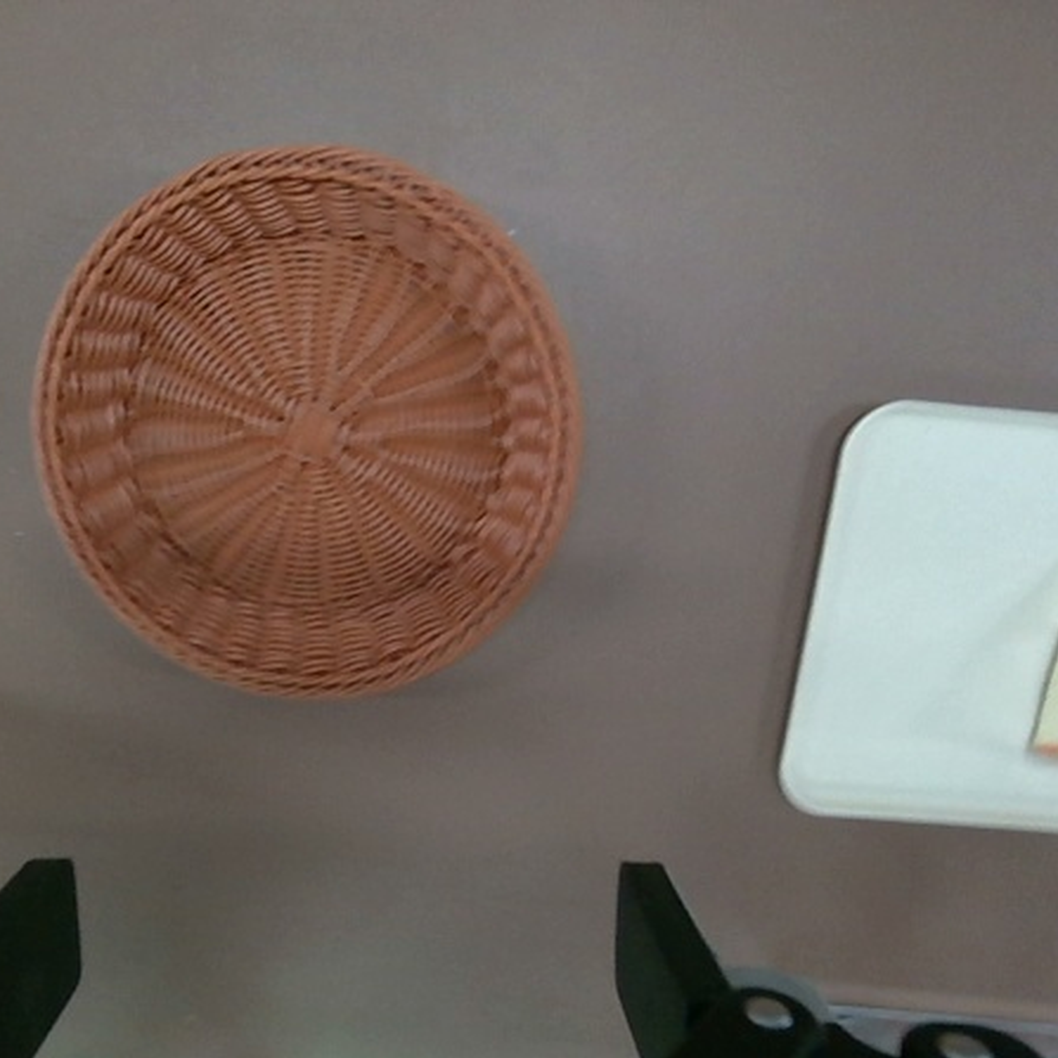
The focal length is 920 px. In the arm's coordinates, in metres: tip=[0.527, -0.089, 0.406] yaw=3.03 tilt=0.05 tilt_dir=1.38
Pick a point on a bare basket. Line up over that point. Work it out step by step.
Bare basket: pixel (304, 424)
Going straight down, the gripper lands at: (400, 530)
Gap right in the image ≈ -0.054 m
Gap up in the image ≈ 0.062 m
Image right, in the arm's axes = (cos(yaw), sin(yaw)) = (cos(3.03), sin(3.03)) = (-0.994, 0.111)
Image up, in the arm's axes = (-sin(yaw), cos(yaw)) = (-0.111, -0.994)
Move = gap right · image right + gap up · image up = -0.054 · (-0.994, 0.111) + 0.062 · (-0.111, -0.994) = (0.047, -0.068) m
New position = tip + move = (0.527, -0.089) + (0.047, -0.068) = (0.574, -0.157) m
Length of the move = √(0.047² + (-0.068)²) = 0.083 m
Already lined up (within 0.02 m)? 0.083 ≥ 0.02, so no
